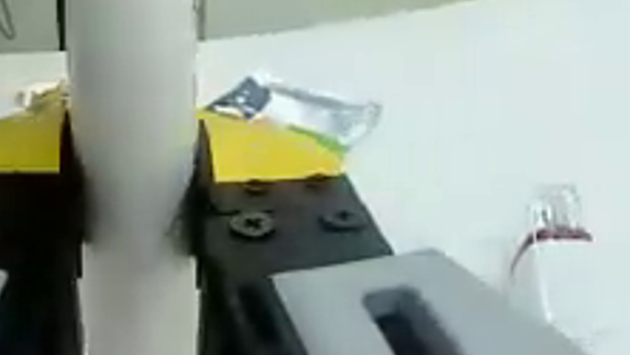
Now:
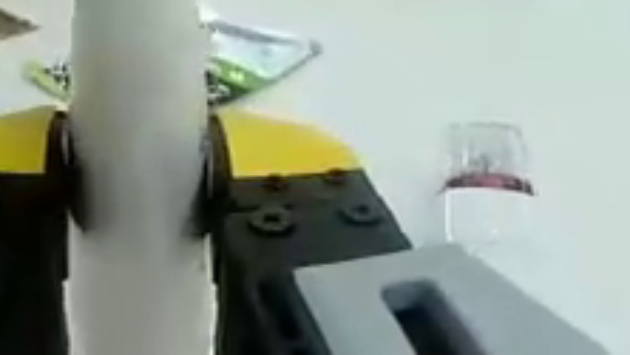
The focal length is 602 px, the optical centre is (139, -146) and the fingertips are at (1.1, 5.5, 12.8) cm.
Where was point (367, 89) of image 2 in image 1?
[407, 147]
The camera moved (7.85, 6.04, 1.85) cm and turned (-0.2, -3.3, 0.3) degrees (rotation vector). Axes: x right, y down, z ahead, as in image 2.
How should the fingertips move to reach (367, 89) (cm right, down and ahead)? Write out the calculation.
Same point in image 1: (407, 147)
Lens distortion: too large to triangulate
Estimated depth ≈ 30.5 cm
Right of the camera ≈ 12.9 cm
Down from the camera ≈ 13.3 cm
From the fingertips = (right, down, depth) - fingertips = (12.9, 13.3, 30.5) - (1.1, 5.5, 12.8) = (11.8, 7.8, 17.7) cm
Between the fingers? no
